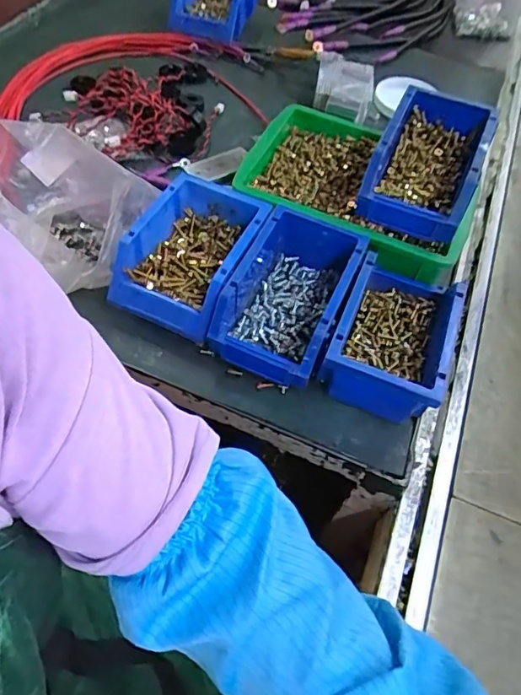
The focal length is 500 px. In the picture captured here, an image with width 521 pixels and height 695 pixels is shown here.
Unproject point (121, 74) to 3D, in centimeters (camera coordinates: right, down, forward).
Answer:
(-18.7, -36.7, 67.2)

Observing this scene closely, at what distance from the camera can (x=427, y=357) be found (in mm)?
473

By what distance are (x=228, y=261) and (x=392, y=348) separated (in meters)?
0.180

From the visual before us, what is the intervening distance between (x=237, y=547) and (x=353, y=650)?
0.084 metres

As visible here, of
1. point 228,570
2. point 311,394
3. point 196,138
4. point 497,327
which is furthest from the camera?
point 196,138

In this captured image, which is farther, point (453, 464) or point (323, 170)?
point (323, 170)

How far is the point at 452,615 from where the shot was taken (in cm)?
40.0

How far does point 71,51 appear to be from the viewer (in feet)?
2.437

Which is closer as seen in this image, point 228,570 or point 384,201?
point 228,570

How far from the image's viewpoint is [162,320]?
482 millimetres

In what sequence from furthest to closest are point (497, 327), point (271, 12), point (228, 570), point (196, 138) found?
point (271, 12)
point (196, 138)
point (497, 327)
point (228, 570)

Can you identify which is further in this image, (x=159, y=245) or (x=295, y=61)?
(x=295, y=61)

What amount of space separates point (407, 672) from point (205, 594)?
114 millimetres

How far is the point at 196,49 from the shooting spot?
2.612ft

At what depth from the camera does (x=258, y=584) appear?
25.2cm

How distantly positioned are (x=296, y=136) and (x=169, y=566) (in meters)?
0.535

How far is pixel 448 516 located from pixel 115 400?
1.123 ft

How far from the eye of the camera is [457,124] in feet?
1.824

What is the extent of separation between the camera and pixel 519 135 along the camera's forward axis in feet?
2.638

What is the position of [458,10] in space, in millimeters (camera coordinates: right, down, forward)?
(424, -723, 1073)

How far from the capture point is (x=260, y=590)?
0.824 ft

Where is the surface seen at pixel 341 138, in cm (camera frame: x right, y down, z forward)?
(10.0, -25.9, 62.0)

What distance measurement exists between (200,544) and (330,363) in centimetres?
20.8
